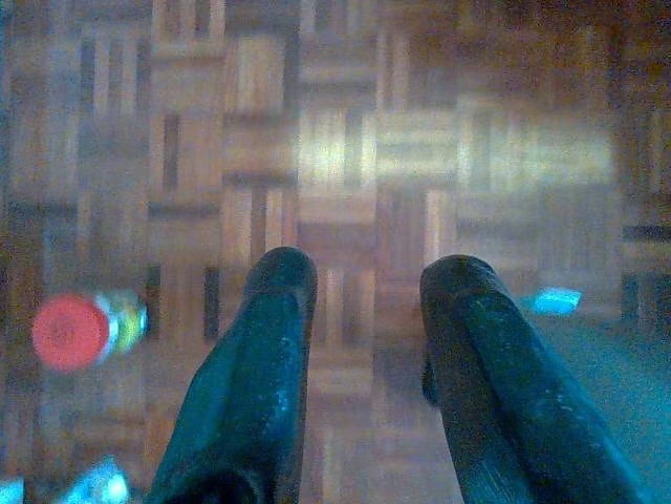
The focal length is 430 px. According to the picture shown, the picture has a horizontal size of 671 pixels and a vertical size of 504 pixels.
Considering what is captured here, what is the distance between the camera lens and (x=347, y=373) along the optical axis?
66.2cm

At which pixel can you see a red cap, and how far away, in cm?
(72,332), 55.3 cm

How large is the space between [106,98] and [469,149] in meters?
0.59

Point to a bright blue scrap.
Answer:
(550, 302)

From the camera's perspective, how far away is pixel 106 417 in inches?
26.61

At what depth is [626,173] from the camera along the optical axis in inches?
25.43

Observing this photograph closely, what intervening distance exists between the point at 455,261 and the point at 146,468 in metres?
0.75

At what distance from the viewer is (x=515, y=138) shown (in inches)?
25.79

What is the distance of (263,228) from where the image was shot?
2.206 ft

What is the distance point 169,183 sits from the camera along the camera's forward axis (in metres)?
0.68

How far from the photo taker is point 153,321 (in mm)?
678

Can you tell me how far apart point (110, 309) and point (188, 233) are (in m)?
0.16

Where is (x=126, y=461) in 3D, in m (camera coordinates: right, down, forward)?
(-0.336, 0.329, 0.672)

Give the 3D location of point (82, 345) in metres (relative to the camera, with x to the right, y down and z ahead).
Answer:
(-0.334, 0.120, 0.552)

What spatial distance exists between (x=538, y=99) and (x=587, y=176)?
0.14m

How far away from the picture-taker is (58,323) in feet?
1.81
